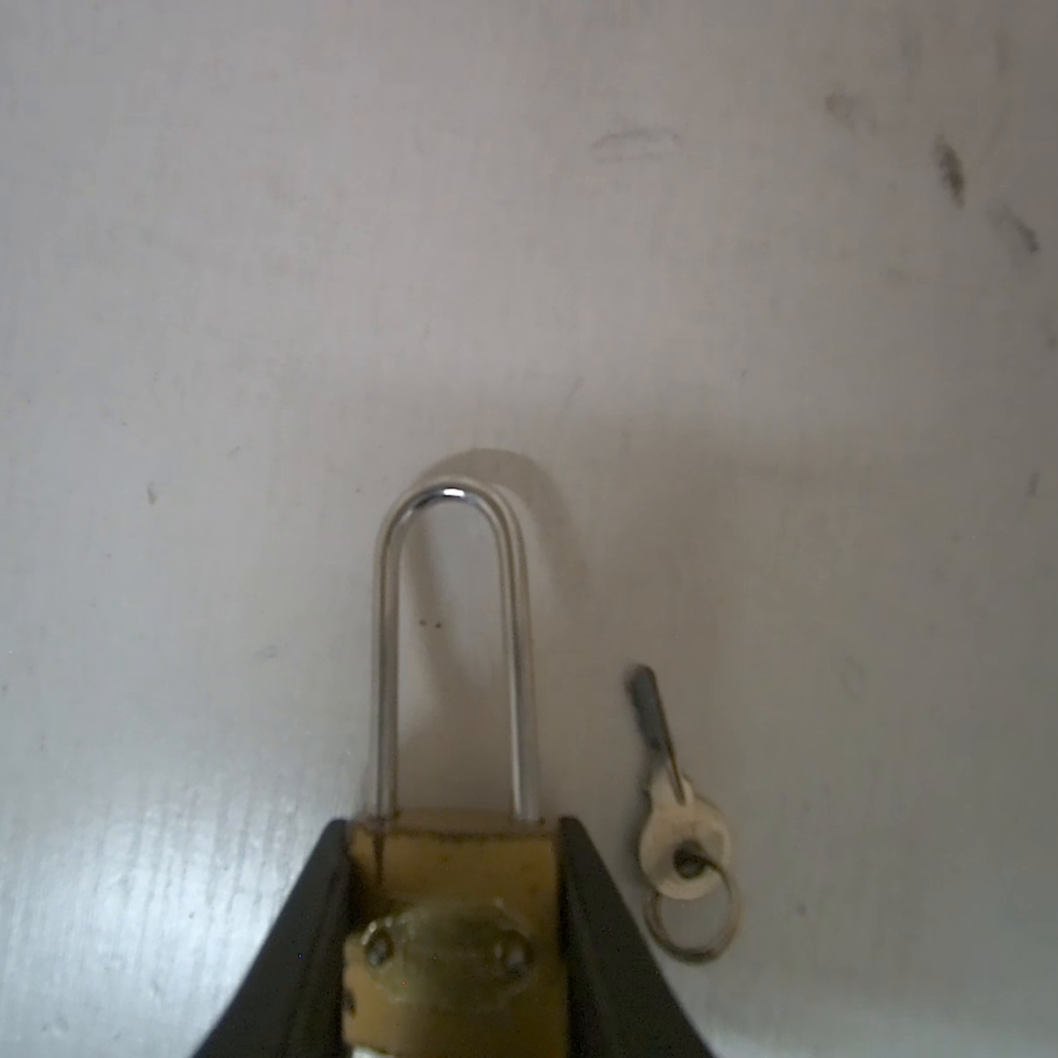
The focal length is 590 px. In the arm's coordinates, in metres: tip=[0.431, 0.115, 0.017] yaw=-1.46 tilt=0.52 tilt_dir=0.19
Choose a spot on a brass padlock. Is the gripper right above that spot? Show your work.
Brass padlock: pixel (450, 953)
Going straight down, the gripper lands at: (450, 853)
Offset right in the picture: about 0.000 m
Offset up in the picture: about -0.006 m
Picture right, in the arm's axes = (cos(yaw), sin(yaw)) = (cos(-1.46), sin(-1.46)) = (0.111, -0.994)
Picture up, in the arm's axes = (-sin(yaw), cos(yaw)) = (0.994, 0.111)
Move = offset right * picture right + offset up * picture up = 0.000 * (0.111, -0.994) + (-0.006) * (0.994, 0.111) = (-0.006, -0.001) m
Goal = tip + move = (0.431, 0.115) + (-0.006, -0.001) = (0.425, 0.114) m
Distance to move = sqrt((-0.006)^2 + (-0.001)^2) = 0.006 m
Lined up (within 0.02 m)? 0.006 < 0.02, so yes
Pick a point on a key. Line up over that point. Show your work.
Key: pixel (685, 831)
Going straight down, the gripper lands at: (450, 853)
Offset right in the picture: about 0.038 m
Offset up in the picture: about 0.002 m
Picture right, in the arm's axes = (cos(yaw), sin(yaw)) = (cos(-1.46), sin(-1.46)) = (0.111, -0.994)
Picture up, in the arm's axes = (-sin(yaw), cos(yaw)) = (0.994, 0.111)
Move = offset right * picture right + offset up * picture up = 0.038 * (0.111, -0.994) + 0.002 * (0.994, 0.111) = (0.006, -0.038) m
Goal = tip + move = (0.431, 0.115) + (0.006, -0.038) = (0.437, 0.077) m
Distance to move = sqrt(0.006^2 + (-0.038)^2) = 0.038 m
Lined up already (within 0.02 m)? 0.038 >= 0.02, so no
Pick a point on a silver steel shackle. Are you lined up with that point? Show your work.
Silver steel shackle: pixel (438, 490)
Going straight down, the gripper lands at: (450, 853)
Offset right in the picture: about -0.002 m
Offset up in the picture: about 0.055 m
Picture right, in the arm's axes = (cos(yaw), sin(yaw)) = (cos(-1.46), sin(-1.46)) = (0.111, -0.994)
Picture up, in the arm's axes = (-sin(yaw), cos(yaw)) = (0.994, 0.111)
Move = offset right * picture right + offset up * picture up = -0.002 * (0.111, -0.994) + 0.055 * (0.994, 0.111) = (0.054, 0.008) m
Goal = tip + move = (0.431, 0.115) + (0.054, 0.008) = (0.485, 0.123) m
Distance to move = sqrt(0.054^2 + 0.008^2) = 0.055 m
Lined up (within 0.02 m)? 0.055 >= 0.02, so no
